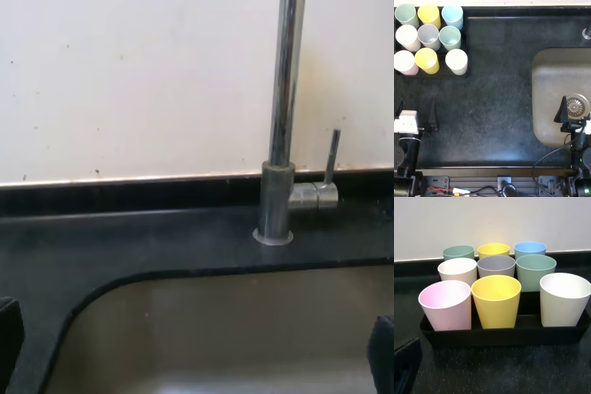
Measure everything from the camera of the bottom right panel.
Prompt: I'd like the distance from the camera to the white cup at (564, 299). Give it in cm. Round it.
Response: It's roughly 24 centimeters from the lens.

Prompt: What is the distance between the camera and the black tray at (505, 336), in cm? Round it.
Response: Approximately 28 centimeters.

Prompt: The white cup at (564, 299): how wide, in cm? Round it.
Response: The white cup at (564, 299): about 7 centimeters.

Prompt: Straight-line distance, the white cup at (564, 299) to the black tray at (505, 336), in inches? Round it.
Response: Roughly 4 inches in a straight line.

